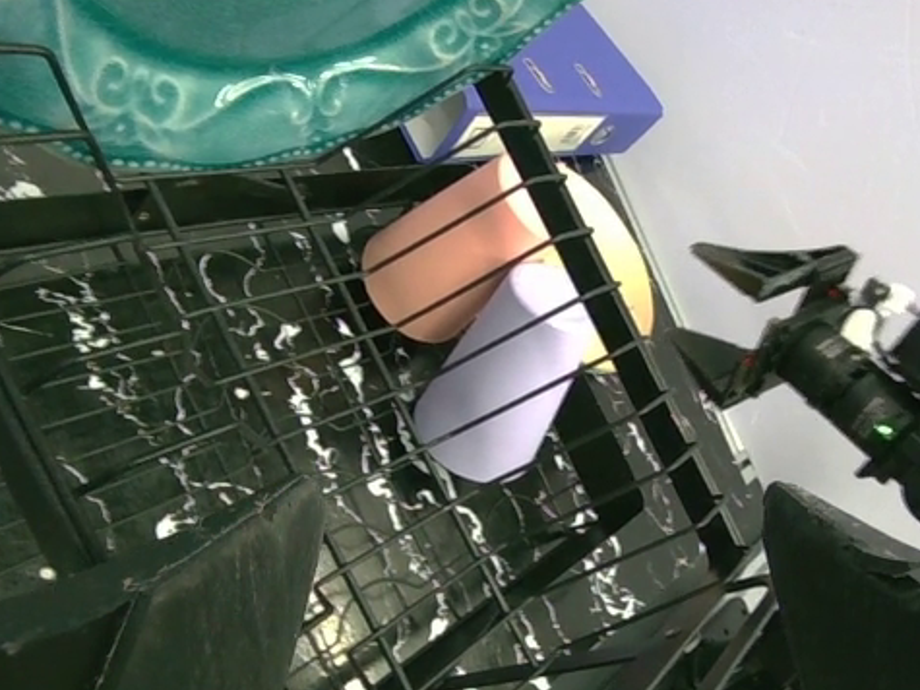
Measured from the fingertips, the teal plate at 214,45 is 166 mm away.
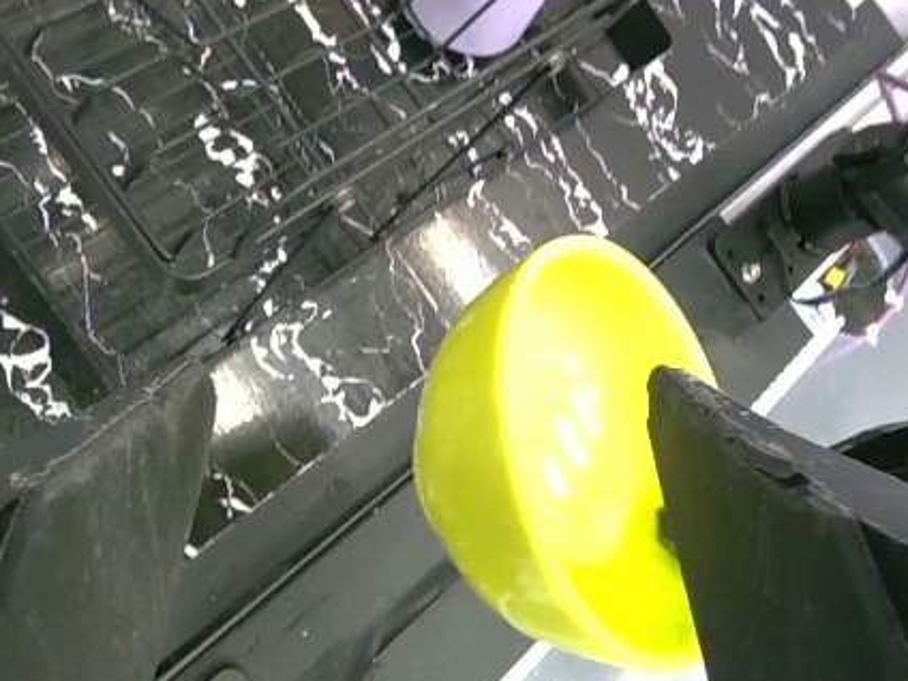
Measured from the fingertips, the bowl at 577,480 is 123 mm away.
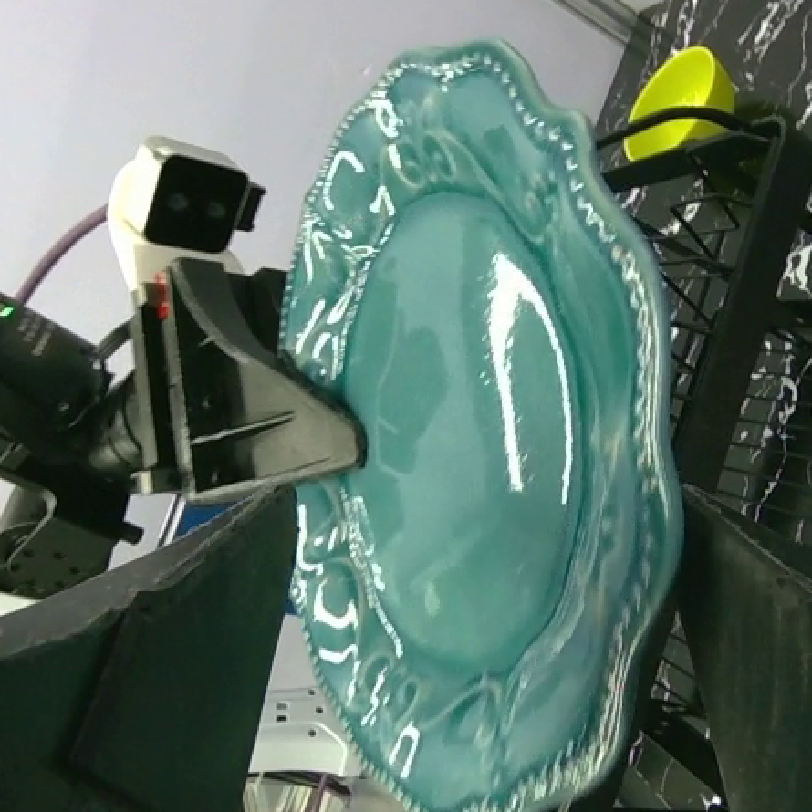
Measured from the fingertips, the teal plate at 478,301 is 57 mm away.
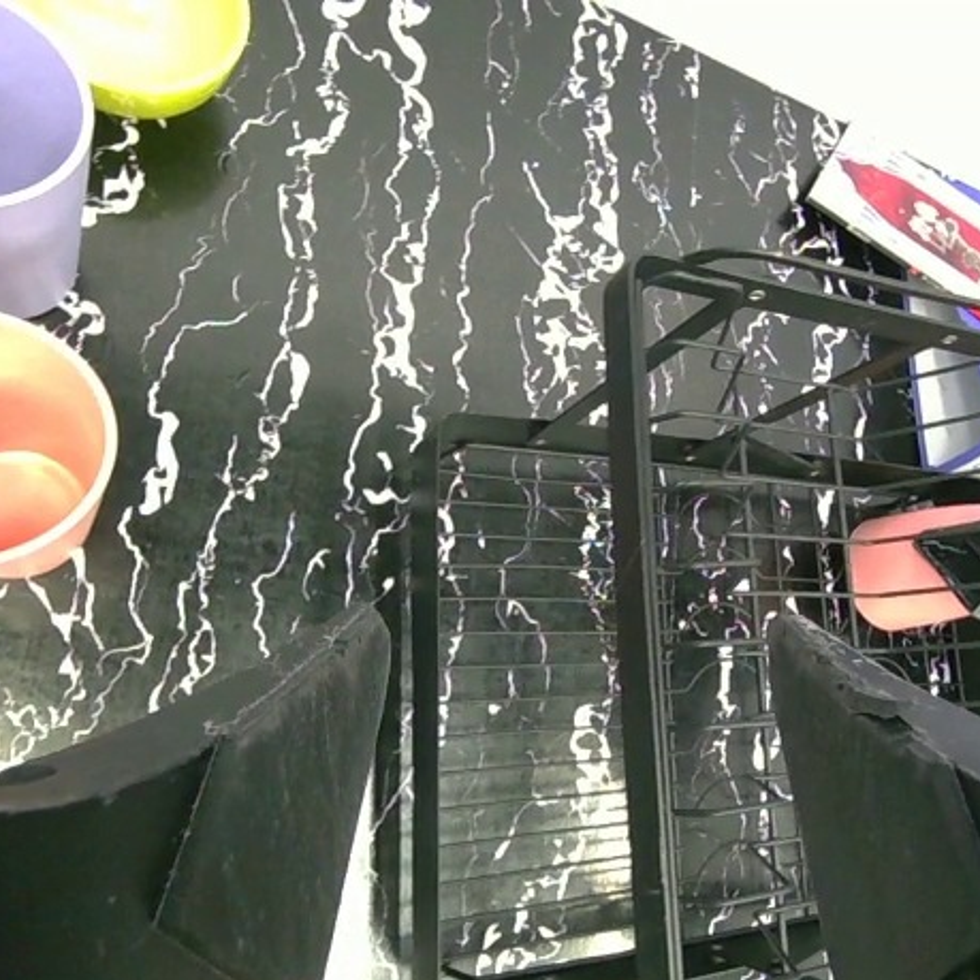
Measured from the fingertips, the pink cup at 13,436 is 337 mm away.
